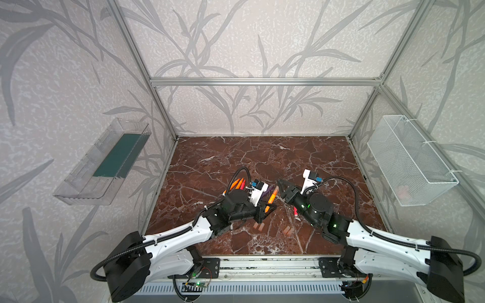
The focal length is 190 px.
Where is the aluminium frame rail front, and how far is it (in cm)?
(232, 268), 76.1 cm
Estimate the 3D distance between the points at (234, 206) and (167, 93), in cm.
78.8
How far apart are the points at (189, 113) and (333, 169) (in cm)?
92.4
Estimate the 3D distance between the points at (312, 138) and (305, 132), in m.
0.070
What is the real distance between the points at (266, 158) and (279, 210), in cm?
32.8
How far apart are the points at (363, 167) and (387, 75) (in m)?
0.522
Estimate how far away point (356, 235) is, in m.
0.524
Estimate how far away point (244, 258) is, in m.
0.788
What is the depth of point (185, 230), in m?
0.509
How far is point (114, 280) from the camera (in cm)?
41.8
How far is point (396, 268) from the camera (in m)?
0.524
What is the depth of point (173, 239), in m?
0.478
